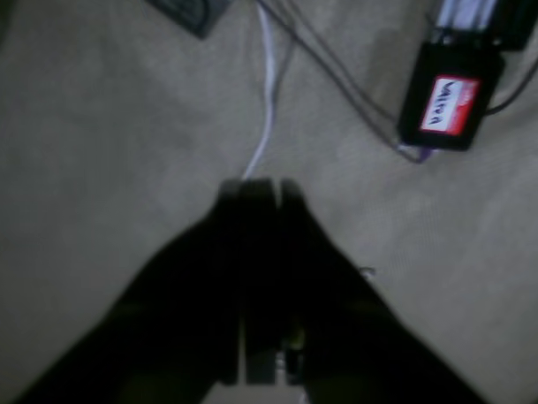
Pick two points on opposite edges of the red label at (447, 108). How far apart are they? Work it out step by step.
Physical size ≈ 7.1 cm
Edges: (439, 133), (459, 76)
Apparent size = sqrt((459 - 439)^2 + (133 - 76)^2) = 60 px
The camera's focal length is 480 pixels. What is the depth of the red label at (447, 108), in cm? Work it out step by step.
Distance = focal length * physical size / apparent size = 480 * 7.1 / 60 = 56.8 cm
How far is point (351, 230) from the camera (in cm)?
77.1
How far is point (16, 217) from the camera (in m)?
0.764
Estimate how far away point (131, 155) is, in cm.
67.6
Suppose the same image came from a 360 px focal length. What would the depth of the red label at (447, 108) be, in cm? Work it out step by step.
Distance = focal length * physical size / apparent size = 360 * 7.1 / 60 = 42.6 cm
